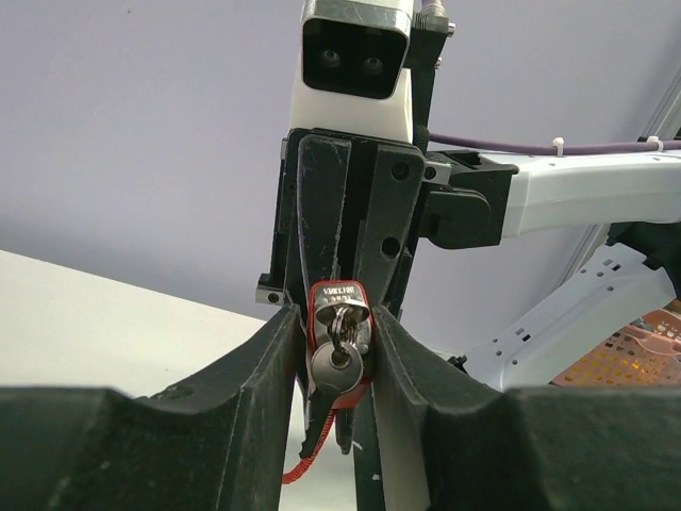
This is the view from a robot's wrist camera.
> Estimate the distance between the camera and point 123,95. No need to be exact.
about 589 millimetres
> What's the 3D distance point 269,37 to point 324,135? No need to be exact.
about 473 millimetres
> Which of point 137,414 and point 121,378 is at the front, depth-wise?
point 137,414
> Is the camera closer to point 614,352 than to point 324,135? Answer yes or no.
no
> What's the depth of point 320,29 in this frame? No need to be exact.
about 156 millimetres
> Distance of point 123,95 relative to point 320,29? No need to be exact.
about 552 millimetres
